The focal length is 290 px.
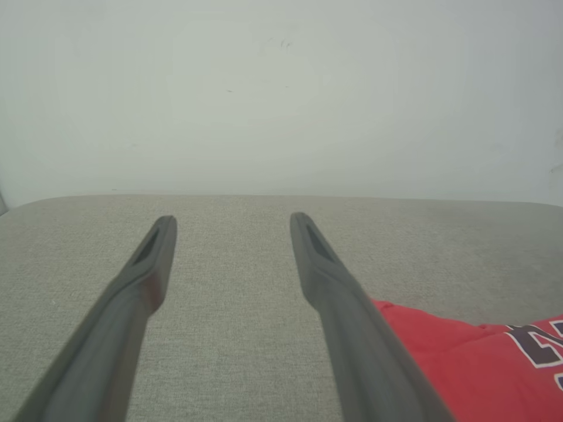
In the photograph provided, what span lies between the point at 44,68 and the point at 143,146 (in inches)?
9.53

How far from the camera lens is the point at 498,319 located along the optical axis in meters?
0.310

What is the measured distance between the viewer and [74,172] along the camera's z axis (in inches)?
24.34

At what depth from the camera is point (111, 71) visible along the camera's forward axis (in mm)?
529

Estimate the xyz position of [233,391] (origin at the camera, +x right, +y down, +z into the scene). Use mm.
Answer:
(-37, 137, 218)

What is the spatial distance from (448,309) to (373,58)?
50.0 centimetres

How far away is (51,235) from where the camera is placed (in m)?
0.357

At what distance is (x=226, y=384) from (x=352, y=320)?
19.7 centimetres

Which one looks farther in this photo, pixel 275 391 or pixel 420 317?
pixel 420 317

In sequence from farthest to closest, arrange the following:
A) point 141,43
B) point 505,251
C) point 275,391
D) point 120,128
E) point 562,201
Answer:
1. point 562,201
2. point 120,128
3. point 141,43
4. point 505,251
5. point 275,391

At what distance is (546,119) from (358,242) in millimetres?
680

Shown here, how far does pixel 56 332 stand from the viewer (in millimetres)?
235

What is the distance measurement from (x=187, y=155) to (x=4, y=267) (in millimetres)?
406

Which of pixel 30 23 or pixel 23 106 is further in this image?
pixel 23 106

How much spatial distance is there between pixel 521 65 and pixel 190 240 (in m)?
0.789

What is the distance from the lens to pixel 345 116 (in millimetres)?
646

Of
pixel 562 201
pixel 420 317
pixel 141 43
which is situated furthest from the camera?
pixel 562 201

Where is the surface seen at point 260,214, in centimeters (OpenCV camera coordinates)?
(-3.4, 0.5, 45.0)

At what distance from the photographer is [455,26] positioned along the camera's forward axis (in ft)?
1.945

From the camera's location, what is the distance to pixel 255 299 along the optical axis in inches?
11.61

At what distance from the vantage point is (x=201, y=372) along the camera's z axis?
22.5 cm

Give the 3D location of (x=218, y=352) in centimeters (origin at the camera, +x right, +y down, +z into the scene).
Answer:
(-5.3, 12.0, 24.2)

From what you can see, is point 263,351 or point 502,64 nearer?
point 263,351
